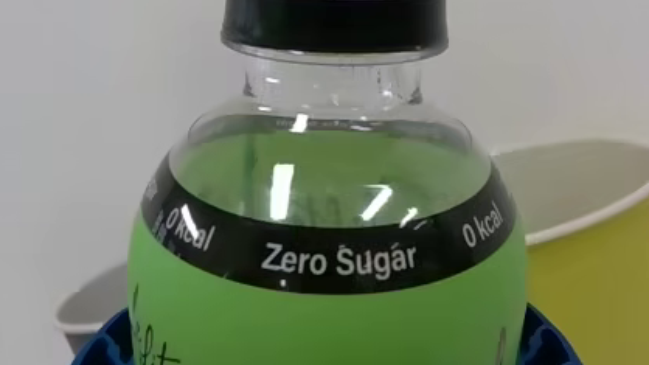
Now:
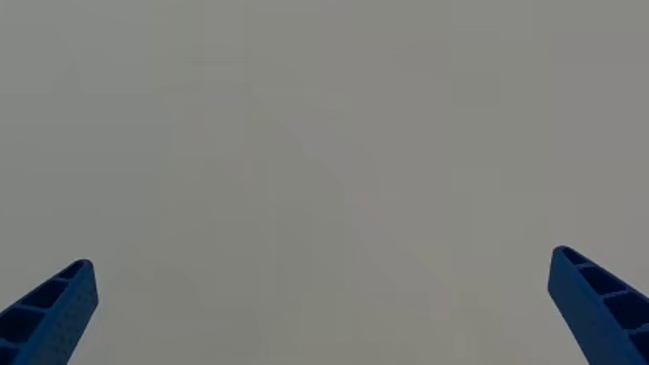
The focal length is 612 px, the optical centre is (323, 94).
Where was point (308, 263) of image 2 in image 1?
[579, 58]
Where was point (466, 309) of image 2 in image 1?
out of view
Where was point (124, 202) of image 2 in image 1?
[454, 26]
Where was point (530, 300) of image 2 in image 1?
out of view
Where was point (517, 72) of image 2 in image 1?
out of view
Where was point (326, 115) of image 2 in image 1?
out of view
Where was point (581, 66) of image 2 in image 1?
out of view
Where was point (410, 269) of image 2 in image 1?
out of view
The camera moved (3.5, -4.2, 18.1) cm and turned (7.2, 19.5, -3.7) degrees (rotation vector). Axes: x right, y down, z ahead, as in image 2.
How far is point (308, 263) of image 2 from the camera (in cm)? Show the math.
Same point in image 1: (579, 58)
Lens distortion: small
Without the rotation = (579, 58) rotated by (-7.2, -19.5, 3.7) degrees = (357, 144)
Disparity in y = 144 - 263 = -119 px
Pixels from centre = 144 - 94 = 50 px
Depth = (focal length * move down - pixels from centre * move ahead) / disparity = (612 * (-4.2) - 50 * 18.1) / (-119) = (-2570.4 - 905) / (-119) = -3475.4 / (-119) = 29.2 cm
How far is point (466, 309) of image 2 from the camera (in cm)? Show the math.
Same point in image 1: out of view, so can't triangulate
Depth by eye ≈ 30.3 cm
